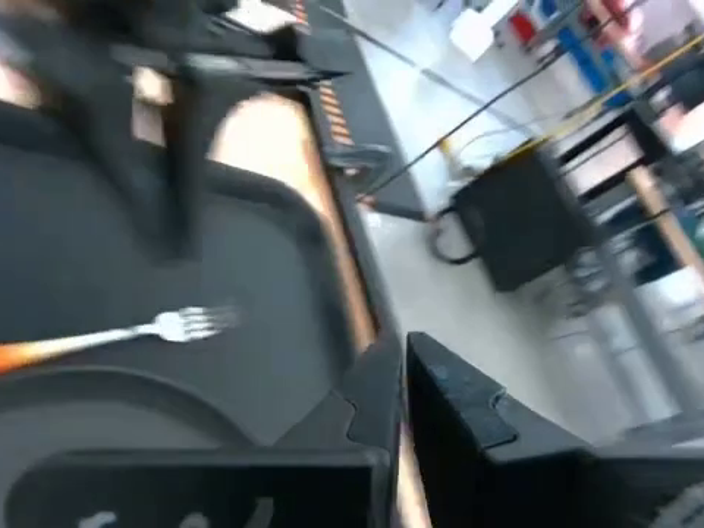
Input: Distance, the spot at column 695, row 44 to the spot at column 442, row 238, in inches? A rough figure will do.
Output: ~63 inches
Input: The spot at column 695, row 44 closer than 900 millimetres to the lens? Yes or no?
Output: No
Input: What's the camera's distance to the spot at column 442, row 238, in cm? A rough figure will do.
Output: It's 232 centimetres away.
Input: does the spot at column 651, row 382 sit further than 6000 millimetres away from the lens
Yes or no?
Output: No
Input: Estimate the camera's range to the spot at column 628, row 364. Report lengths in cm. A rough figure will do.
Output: 259 centimetres.
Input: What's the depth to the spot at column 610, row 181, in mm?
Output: Its depth is about 2688 millimetres.
